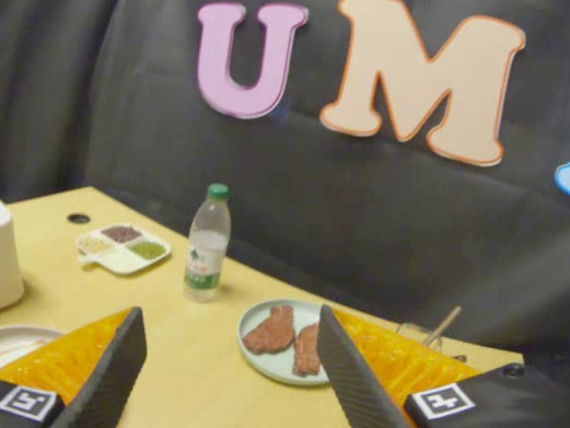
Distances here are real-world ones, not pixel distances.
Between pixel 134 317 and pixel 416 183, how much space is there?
23.71 inches

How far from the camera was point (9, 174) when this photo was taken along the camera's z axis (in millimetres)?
807

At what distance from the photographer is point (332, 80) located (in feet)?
2.097

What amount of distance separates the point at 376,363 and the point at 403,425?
0.034 metres

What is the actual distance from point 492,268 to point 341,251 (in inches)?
12.57

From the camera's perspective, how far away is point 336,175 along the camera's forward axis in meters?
0.698

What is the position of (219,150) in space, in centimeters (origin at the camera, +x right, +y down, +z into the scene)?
(-14.9, -16.5, 79.7)

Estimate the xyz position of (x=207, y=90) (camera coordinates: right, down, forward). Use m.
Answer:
(-0.176, -0.325, 0.765)

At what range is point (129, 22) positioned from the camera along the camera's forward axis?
0.803 m

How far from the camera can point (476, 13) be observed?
477 millimetres

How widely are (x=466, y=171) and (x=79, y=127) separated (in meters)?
1.002

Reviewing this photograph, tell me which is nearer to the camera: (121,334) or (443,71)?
(121,334)

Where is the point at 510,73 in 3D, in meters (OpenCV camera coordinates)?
(0.407, -0.262, 0.493)

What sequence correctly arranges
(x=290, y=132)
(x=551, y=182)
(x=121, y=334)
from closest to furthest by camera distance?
(x=121, y=334), (x=551, y=182), (x=290, y=132)

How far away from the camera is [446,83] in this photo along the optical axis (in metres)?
0.550

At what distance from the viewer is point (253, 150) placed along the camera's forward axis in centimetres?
76.1

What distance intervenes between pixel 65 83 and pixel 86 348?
1.001m

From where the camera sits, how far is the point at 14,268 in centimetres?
39.3

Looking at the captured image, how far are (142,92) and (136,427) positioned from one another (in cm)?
86.9

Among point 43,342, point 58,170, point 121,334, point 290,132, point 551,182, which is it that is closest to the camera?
point 121,334

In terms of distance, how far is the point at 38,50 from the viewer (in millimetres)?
704

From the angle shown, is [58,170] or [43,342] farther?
[58,170]

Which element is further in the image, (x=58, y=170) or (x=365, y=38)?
(x=58, y=170)
